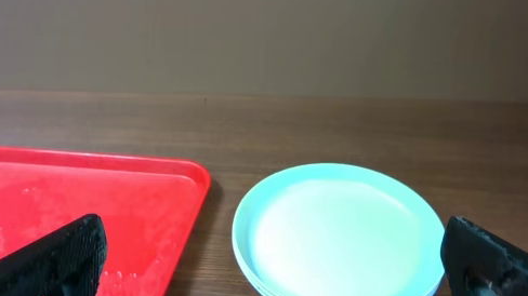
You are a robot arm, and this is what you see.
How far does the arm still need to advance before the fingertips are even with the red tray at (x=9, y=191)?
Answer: 23.7 centimeters
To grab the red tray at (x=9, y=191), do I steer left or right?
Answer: Left
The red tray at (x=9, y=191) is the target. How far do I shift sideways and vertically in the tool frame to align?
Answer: 29.6 centimeters to the left, 17.9 centimeters down
